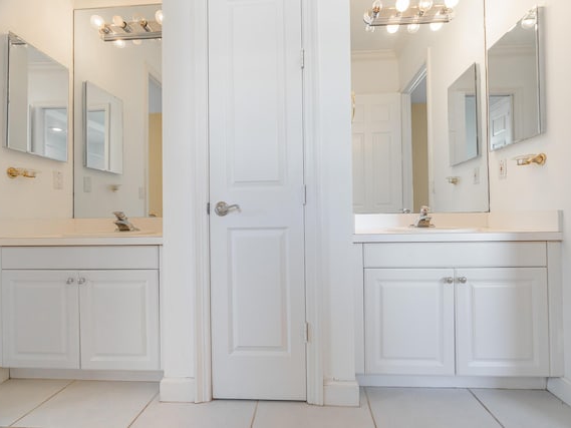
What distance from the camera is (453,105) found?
2065 millimetres

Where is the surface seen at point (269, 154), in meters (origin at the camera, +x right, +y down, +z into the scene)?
(-0.07, -0.28, 1.53)

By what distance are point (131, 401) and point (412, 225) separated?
1.79 metres

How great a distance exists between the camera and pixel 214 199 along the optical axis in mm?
1548

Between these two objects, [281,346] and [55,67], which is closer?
[281,346]

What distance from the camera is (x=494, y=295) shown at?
1.52 metres

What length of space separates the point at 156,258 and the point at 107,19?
5.83 ft

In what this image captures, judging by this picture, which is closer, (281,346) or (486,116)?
(281,346)

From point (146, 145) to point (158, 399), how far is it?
1.49 metres

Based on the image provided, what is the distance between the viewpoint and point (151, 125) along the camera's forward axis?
2103mm

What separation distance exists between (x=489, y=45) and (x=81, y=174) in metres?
2.79

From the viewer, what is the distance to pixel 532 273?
4.95ft

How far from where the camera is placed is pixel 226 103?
60.6 inches

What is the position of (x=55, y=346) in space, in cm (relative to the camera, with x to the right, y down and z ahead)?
(-117, 68, 168)

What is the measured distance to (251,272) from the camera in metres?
1.53

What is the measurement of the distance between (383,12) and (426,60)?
40cm

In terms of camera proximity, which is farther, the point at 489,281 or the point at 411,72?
the point at 411,72

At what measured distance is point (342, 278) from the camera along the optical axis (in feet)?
4.86

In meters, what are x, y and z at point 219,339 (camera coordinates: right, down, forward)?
(-0.31, 0.59, 1.53)

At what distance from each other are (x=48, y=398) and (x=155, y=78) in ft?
6.16

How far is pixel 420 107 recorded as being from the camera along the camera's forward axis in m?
2.03
